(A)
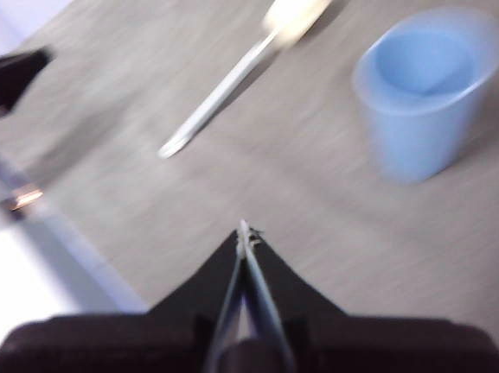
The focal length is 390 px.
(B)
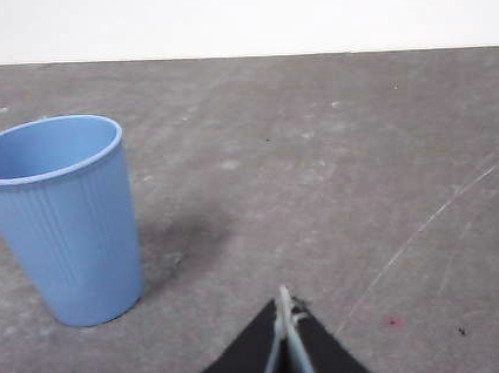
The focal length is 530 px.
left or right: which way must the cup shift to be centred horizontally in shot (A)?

left

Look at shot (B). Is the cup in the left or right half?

left

